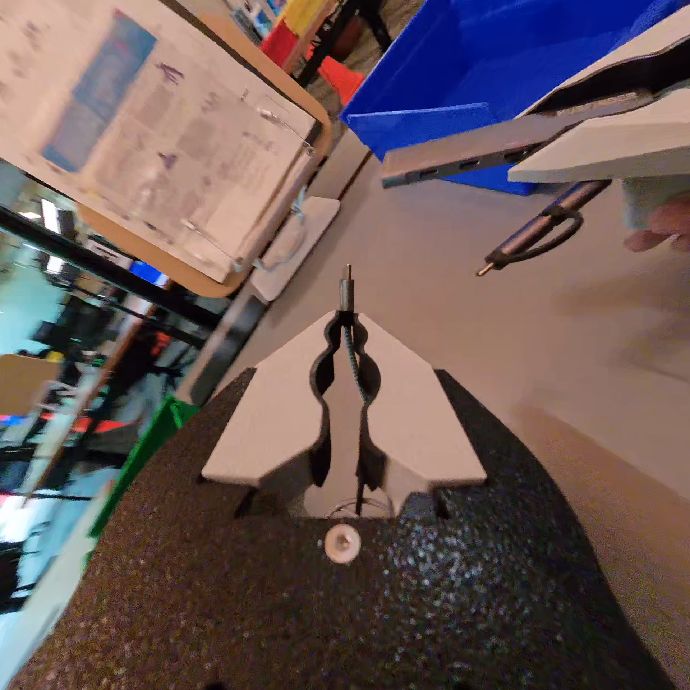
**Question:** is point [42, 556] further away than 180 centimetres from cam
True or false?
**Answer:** True

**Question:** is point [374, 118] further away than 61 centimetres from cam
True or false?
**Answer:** False

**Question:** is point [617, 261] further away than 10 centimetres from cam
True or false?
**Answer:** True

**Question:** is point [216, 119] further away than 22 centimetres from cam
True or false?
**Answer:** True

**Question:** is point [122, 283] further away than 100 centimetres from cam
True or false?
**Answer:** False

